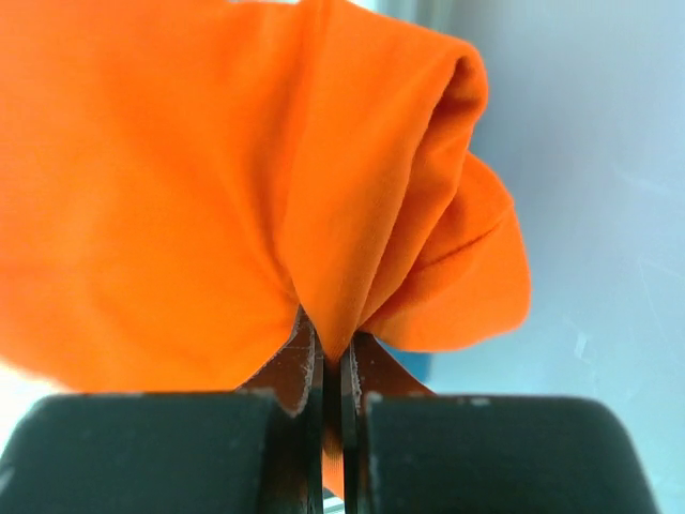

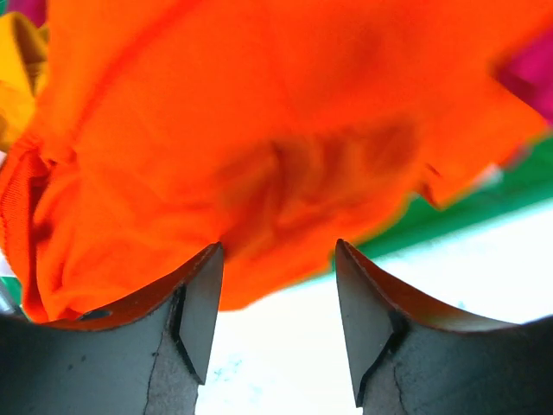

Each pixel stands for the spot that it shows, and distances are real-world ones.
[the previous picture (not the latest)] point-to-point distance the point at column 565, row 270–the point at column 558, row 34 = 12.5 cm
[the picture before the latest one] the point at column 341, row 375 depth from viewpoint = 8.8 cm
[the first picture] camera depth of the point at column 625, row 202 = 19.1 cm
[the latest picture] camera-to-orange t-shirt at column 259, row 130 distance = 15.1 cm
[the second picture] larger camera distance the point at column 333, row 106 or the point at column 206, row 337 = the point at column 333, row 106
